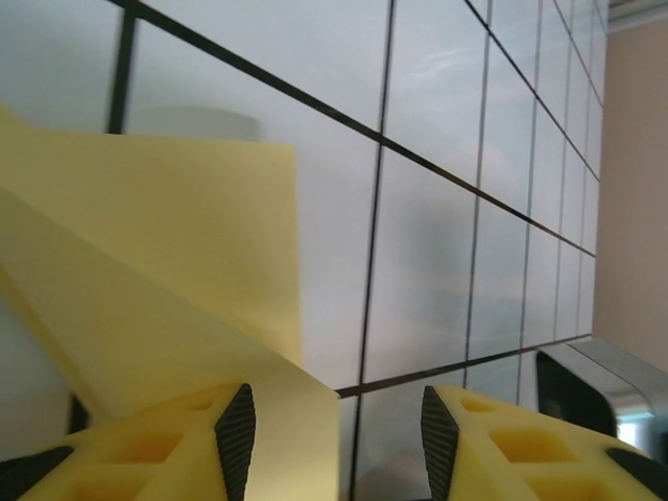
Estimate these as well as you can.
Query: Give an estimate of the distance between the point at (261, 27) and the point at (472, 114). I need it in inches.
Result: 6.0 in.
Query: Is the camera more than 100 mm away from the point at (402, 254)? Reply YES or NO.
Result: YES.
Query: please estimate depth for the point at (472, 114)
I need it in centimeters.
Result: 23.3 cm.
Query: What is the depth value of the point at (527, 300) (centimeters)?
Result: 31.9 cm.
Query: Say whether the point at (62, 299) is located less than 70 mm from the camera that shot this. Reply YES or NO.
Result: NO.
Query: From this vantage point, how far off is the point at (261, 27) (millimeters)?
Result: 121 mm.
